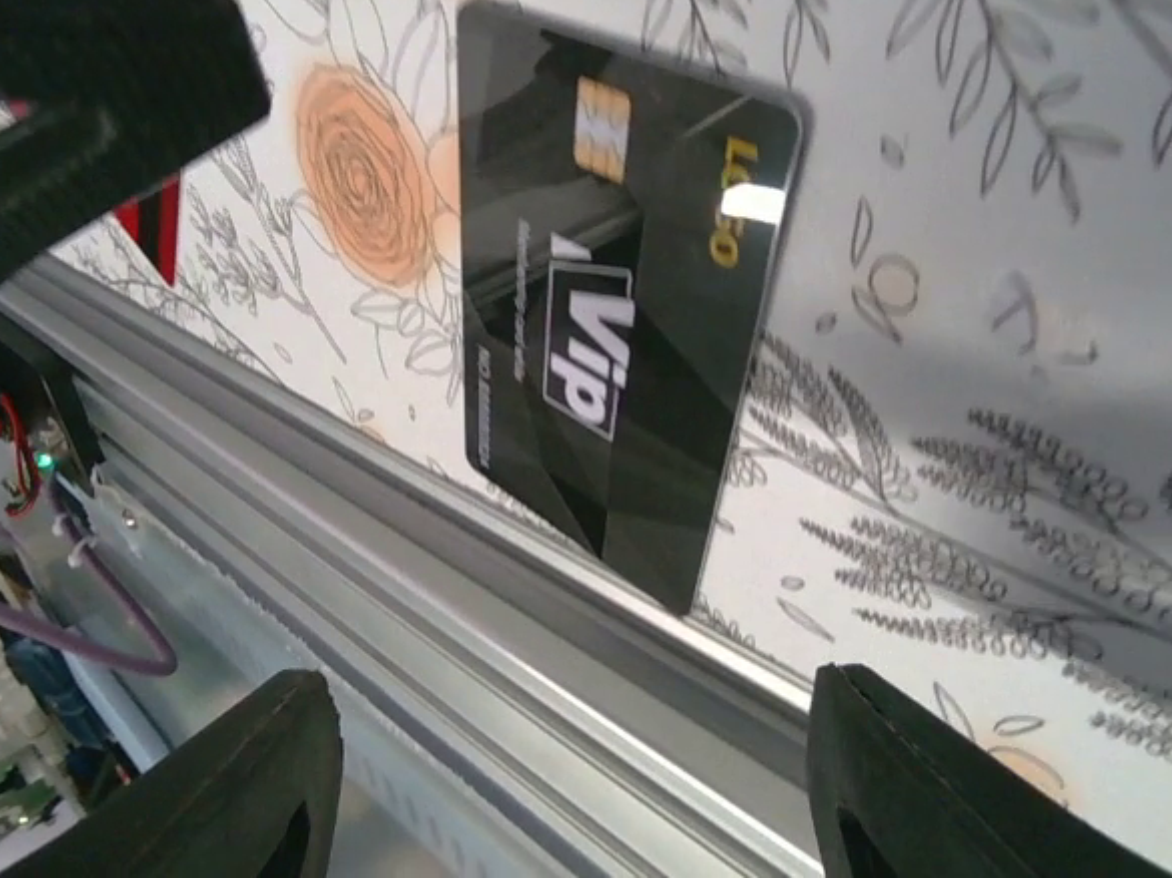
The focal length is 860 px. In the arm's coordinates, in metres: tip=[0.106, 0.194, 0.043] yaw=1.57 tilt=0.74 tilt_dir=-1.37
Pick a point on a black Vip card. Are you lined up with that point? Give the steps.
Black Vip card: pixel (630, 157)
Going straight down, the gripper lands at: (778, 530)
Gap right in the picture ≈ -0.026 m
Gap up in the picture ≈ 0.047 m
Picture right, in the arm's axes = (cos(yaw), sin(yaw)) = (cos(1.57), sin(1.57)) = (0.001, 1.000)
Picture up, in the arm's axes = (-sin(yaw), cos(yaw)) = (-1.000, 0.001)
Move = gap right × picture right + gap up × picture up = -0.026 × (0.001, 1.000) + 0.047 × (-1.000, 0.001) = (-0.047, -0.026) m
Goal = tip + move = (0.106, 0.194) + (-0.047, -0.026) = (0.059, 0.168) m
Length of the move = √((-0.047)² + (-0.026)²) = 0.054 m
Lined up (within 0.02 m)? 0.054 ≥ 0.02, so no
